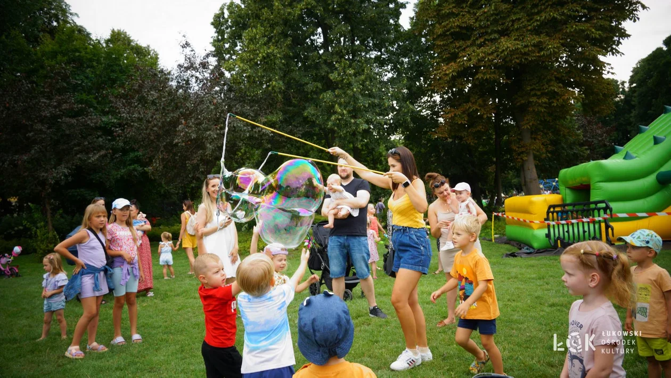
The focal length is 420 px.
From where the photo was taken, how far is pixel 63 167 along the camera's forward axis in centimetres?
1678

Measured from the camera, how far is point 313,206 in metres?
4.30

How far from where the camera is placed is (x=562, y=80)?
64.0 ft

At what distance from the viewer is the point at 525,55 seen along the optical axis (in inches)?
711

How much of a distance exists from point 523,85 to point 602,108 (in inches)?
171

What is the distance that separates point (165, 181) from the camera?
1931cm

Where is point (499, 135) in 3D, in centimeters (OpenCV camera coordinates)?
(925, -300, 2381)

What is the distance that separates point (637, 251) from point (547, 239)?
8625 millimetres

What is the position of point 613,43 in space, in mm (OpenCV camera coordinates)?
(12397, -6489, 18875)

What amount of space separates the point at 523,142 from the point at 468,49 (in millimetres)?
4963

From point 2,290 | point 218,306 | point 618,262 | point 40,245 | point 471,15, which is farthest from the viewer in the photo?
point 471,15

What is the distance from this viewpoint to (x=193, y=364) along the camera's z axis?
15.5 ft

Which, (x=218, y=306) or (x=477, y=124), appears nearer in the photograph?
(x=218, y=306)

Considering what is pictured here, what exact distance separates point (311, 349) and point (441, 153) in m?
23.4

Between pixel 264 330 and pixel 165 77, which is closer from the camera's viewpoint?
pixel 264 330

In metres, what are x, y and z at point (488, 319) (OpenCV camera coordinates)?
(1.24, 1.06, 3.44)

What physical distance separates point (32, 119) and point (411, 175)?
59.5ft

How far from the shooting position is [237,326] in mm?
5977

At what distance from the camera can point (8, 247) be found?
19062 millimetres

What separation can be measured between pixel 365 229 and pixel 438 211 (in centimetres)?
111

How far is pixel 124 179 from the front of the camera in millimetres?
25031

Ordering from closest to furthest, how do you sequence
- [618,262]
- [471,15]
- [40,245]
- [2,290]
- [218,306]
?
1. [618,262]
2. [218,306]
3. [2,290]
4. [40,245]
5. [471,15]

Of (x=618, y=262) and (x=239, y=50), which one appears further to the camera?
(x=239, y=50)
